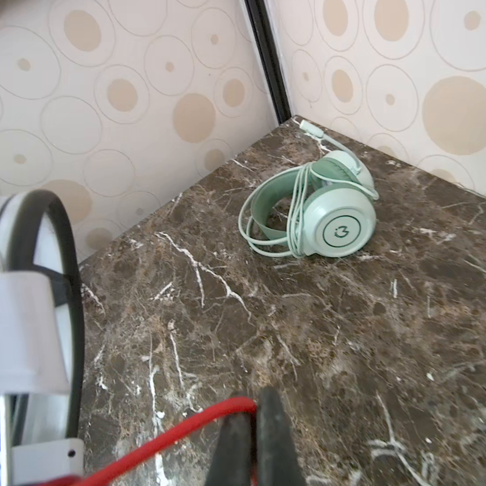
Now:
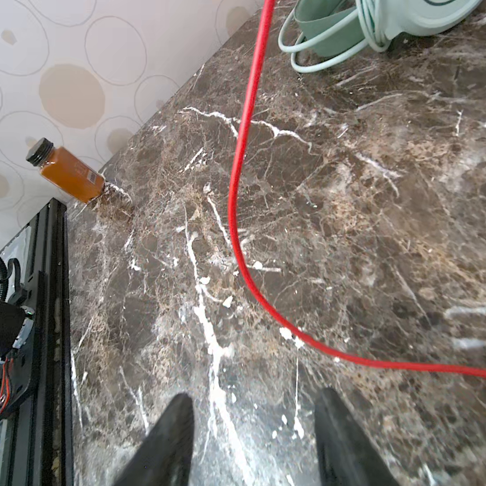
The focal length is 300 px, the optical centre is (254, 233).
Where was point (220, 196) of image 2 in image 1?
[180, 337]
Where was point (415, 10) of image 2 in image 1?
[321, 247]
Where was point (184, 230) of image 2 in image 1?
[149, 360]
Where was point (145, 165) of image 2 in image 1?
[120, 279]
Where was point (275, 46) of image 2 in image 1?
[237, 211]
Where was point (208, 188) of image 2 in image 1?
[172, 326]
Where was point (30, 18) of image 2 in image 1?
[43, 146]
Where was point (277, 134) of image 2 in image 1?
[228, 294]
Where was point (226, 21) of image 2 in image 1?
[204, 157]
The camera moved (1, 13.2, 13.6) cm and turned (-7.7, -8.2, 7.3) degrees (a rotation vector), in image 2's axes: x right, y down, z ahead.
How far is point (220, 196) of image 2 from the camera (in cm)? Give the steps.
Match in image 1: (180, 337)
Lens distortion: small, but non-square pixels can throw off triangulation
Depth: about 34.1 cm
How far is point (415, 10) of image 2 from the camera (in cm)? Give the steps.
Match in image 1: (321, 247)
Lens distortion: small, but non-square pixels can throw off triangulation
Depth: about 26.4 cm
